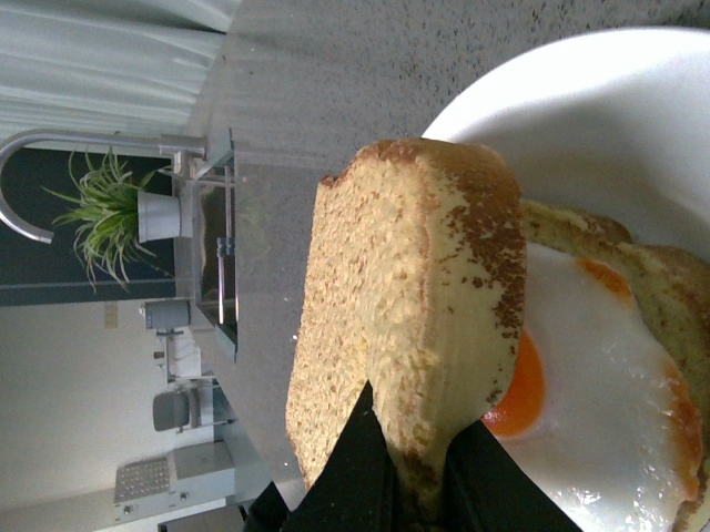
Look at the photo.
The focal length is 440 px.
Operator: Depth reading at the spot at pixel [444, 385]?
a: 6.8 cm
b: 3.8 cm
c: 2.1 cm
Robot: a
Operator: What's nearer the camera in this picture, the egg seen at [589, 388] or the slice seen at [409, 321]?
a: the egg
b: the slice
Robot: b
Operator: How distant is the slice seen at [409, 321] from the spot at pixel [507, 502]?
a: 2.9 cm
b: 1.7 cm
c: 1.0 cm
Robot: a
